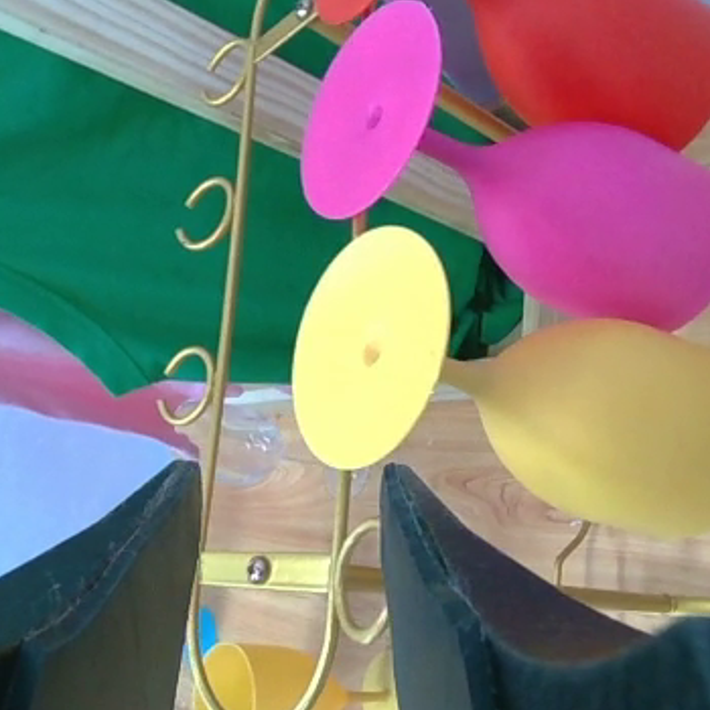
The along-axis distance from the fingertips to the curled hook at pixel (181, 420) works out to 11.3 cm.
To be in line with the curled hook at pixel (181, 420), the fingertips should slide 5.1 cm left.
